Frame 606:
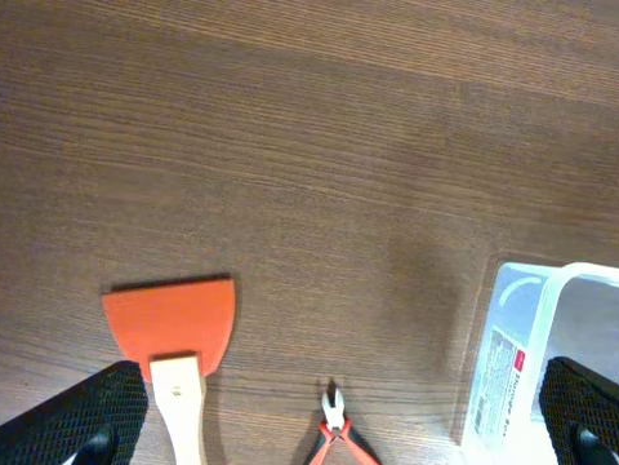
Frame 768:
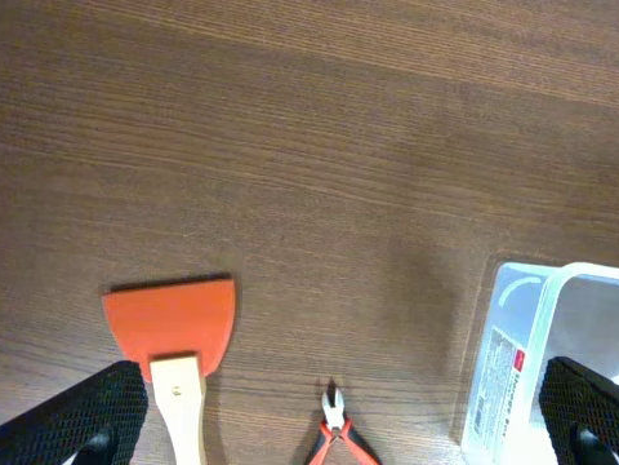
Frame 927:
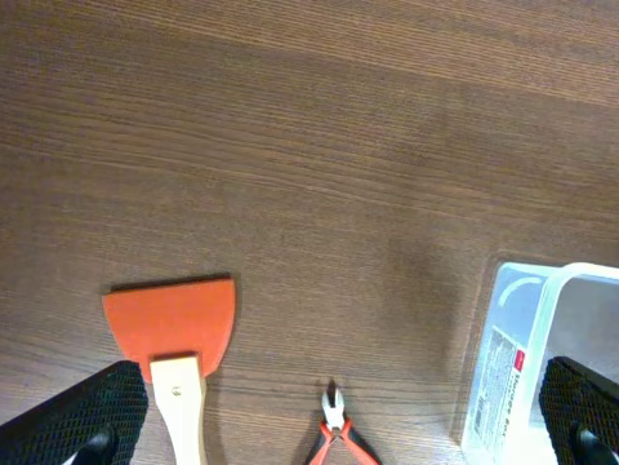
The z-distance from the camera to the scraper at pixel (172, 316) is 32.7 cm.
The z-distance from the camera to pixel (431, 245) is 32.4 cm.
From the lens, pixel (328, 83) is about 32.1 cm away.
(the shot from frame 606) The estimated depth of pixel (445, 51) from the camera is 31.6 cm.
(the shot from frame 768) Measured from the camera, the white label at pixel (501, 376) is 26.9 cm away.
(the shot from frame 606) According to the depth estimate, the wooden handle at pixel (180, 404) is 32.0 cm from the camera.
